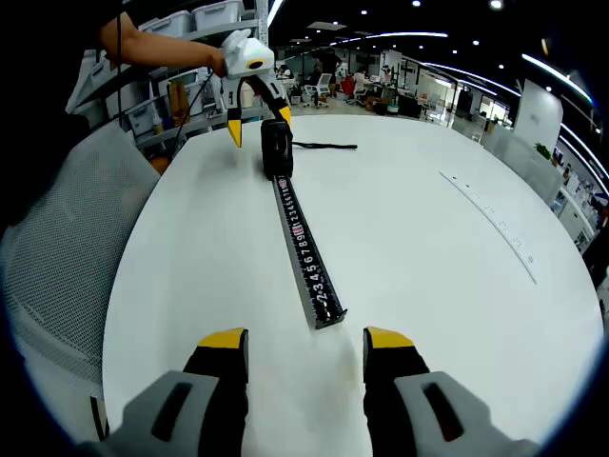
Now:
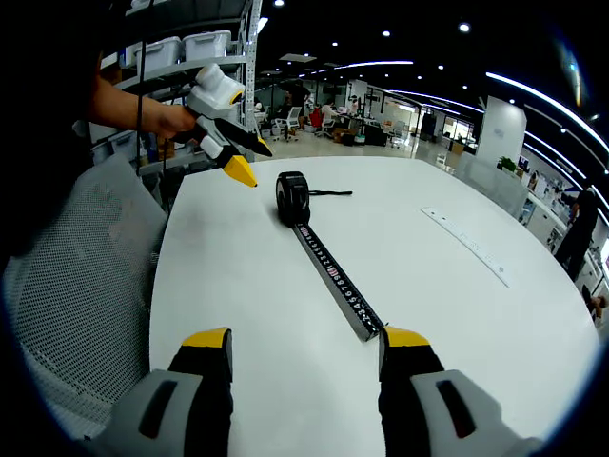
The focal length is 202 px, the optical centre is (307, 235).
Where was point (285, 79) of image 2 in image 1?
[316, 47]
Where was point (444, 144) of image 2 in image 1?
[480, 123]
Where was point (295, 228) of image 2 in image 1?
[274, 179]
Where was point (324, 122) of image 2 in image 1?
[356, 90]
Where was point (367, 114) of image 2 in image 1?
[402, 85]
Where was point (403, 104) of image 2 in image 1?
[439, 78]
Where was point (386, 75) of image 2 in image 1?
[421, 47]
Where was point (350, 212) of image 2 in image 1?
[351, 167]
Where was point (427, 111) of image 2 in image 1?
[464, 88]
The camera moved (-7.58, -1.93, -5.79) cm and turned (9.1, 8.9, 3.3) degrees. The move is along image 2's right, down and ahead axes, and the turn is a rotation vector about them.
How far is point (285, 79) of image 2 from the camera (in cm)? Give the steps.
Same point in image 1: (316, 47)
Lens distortion: too large to triangulate
Estimated depth ≈ 471.6 cm
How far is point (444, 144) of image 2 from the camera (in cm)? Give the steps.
Same point in image 1: (480, 123)
Lens distortion: too large to triangulate
Estimated depth ≈ 443.7 cm
